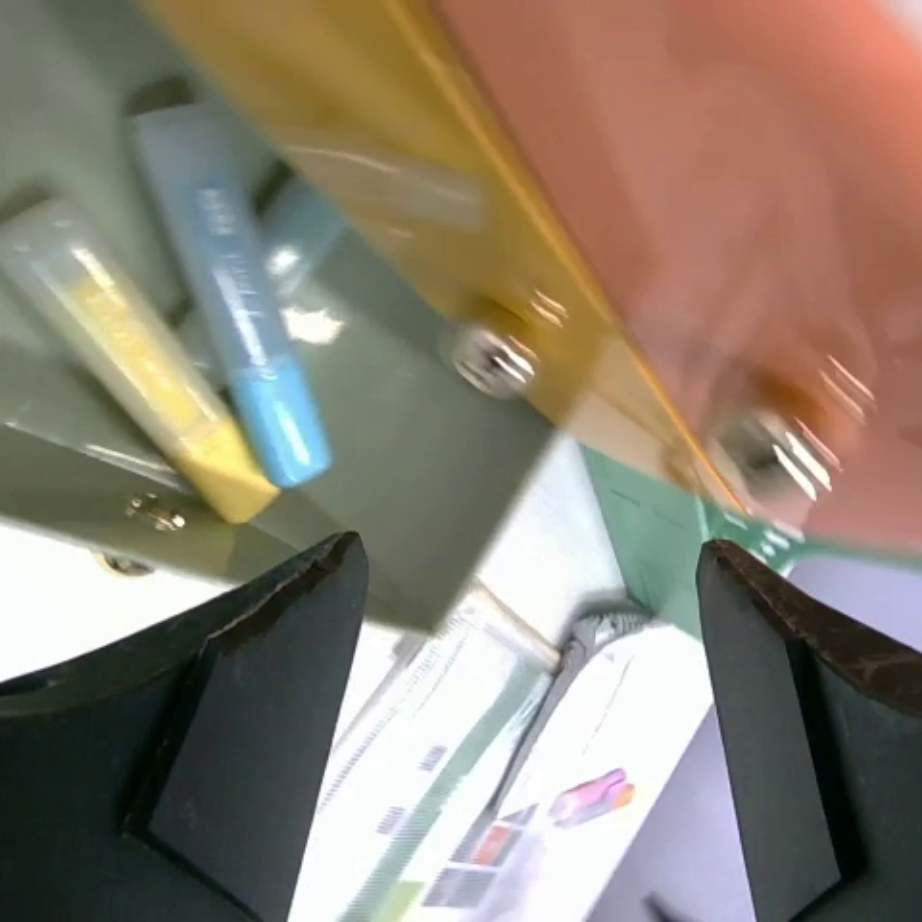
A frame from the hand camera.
To pick up the yellow marker, how wide is it across?
0.022 m.
How far is the yellow marker from me, looking through this camera?
0.191 m.
How big is the yellow marker along its longest side?
0.105 m.
